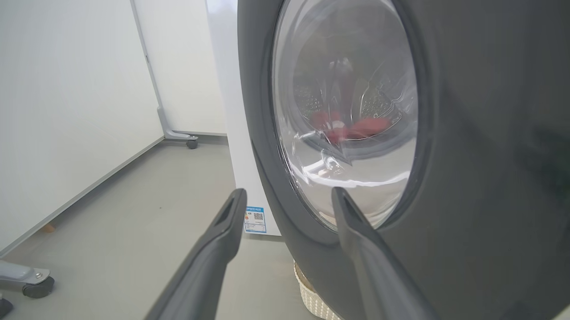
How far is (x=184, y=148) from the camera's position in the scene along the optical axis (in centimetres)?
94.6
